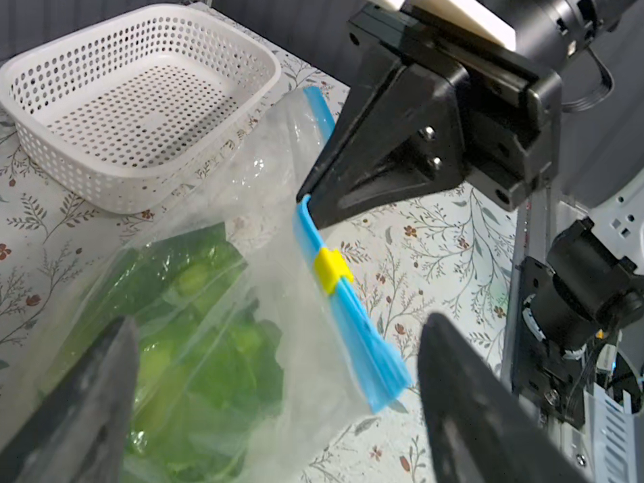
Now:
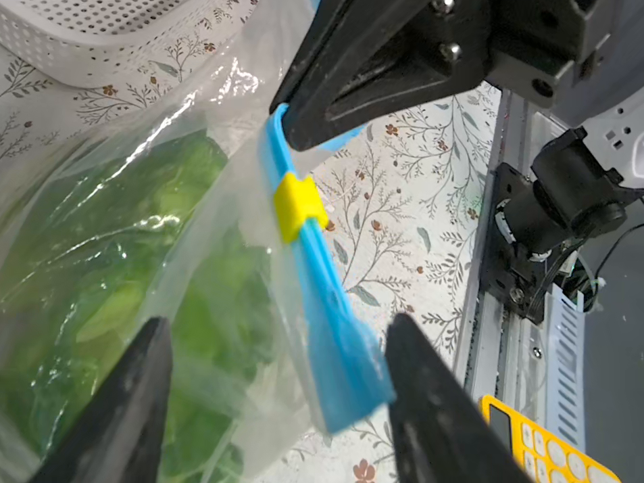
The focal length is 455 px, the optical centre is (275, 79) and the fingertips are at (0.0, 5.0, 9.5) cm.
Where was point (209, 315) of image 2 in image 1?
[227, 375]
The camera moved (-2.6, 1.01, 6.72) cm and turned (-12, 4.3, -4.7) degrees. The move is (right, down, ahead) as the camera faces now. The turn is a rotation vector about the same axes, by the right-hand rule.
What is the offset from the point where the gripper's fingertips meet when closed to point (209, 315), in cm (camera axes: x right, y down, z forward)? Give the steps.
Match in image 1: (227, 375)
Lens distortion: small, but non-square pixels can throw off triangulation
Depth: about 10.6 cm
Right of the camera: about -1.5 cm
Down from the camera: about 5.1 cm
From the fingertips = (right, down, depth) - fingertips = (-1.5, 5.1, 10.6) - (0.0, 5.0, 9.5) = (-1.5, 0.1, 1.1) cm
Is that point where the fingertips would close? maybe
